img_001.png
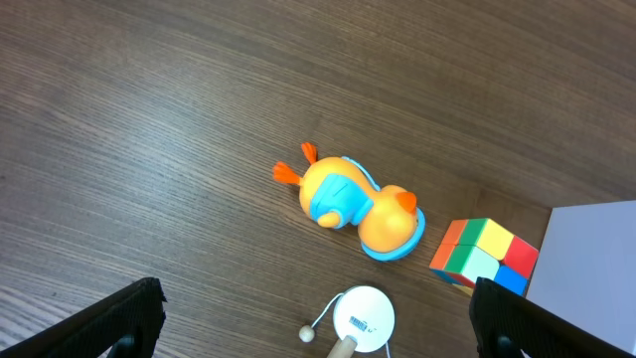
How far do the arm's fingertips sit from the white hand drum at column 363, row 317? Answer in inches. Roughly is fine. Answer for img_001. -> Estimated at 7 inches.
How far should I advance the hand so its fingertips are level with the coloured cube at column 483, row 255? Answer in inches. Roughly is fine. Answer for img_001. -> About 5 inches along the axis.
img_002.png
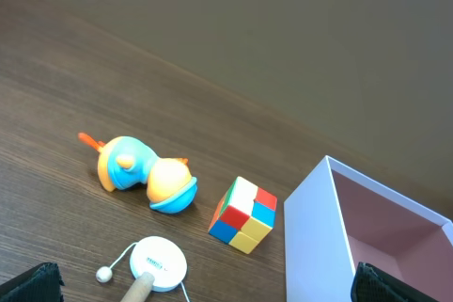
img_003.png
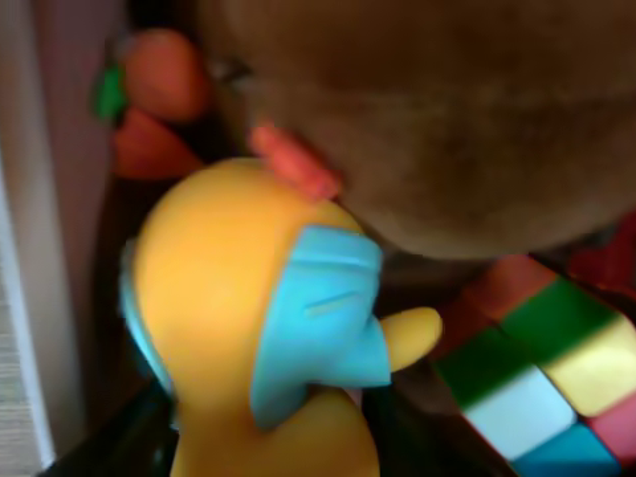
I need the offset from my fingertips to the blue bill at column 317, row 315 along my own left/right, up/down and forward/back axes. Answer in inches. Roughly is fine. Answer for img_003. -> 0 inches right, 1 inch up and 0 inches back, relative to the hand.
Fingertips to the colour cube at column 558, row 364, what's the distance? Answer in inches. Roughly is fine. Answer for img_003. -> 3 inches.
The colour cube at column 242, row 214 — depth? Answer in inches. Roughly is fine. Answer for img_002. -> Looks like 11 inches.
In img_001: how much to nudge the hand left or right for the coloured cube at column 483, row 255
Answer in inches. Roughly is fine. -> It comes to 5 inches right.
